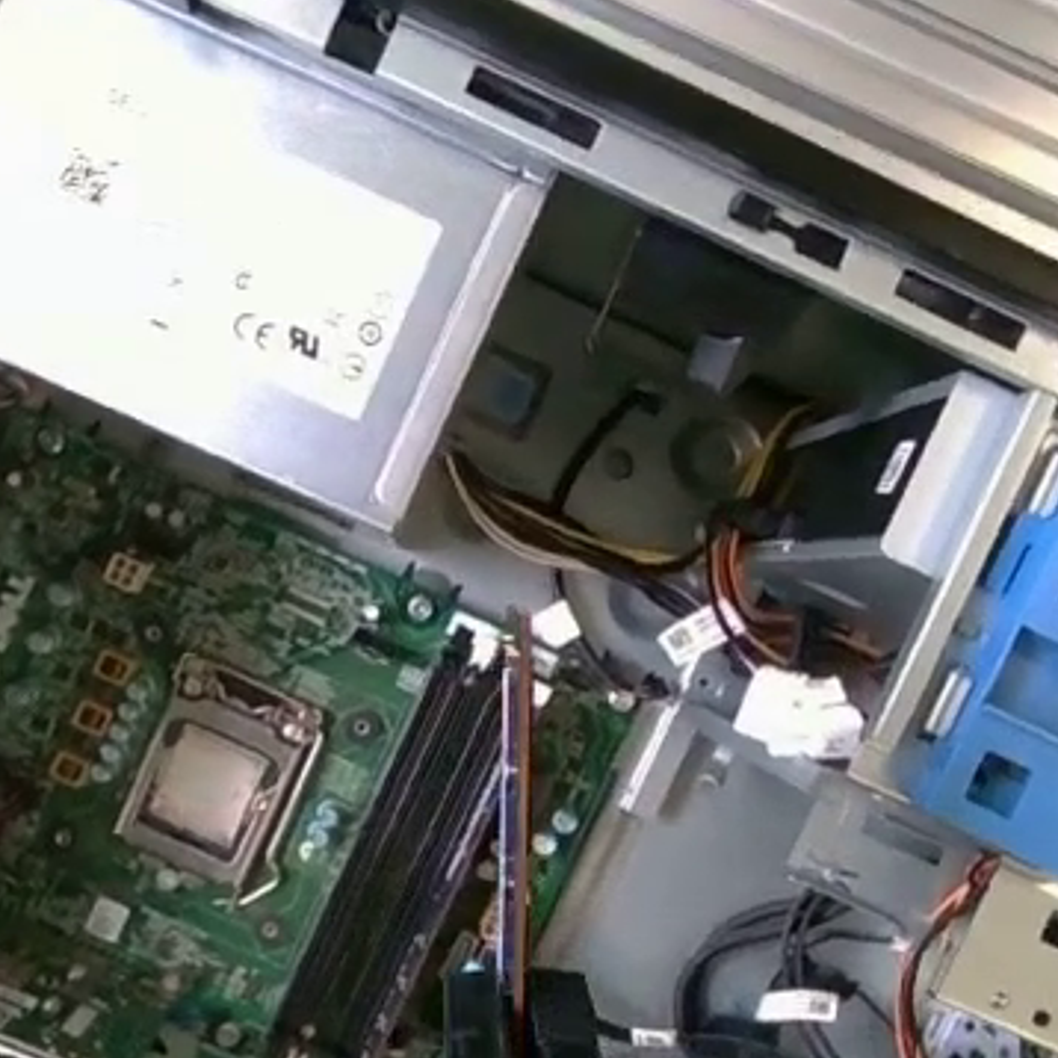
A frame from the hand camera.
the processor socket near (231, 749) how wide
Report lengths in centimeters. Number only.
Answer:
4.9
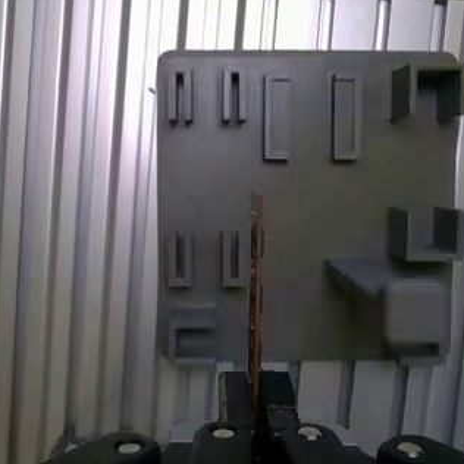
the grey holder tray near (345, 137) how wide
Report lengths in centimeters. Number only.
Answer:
20.5
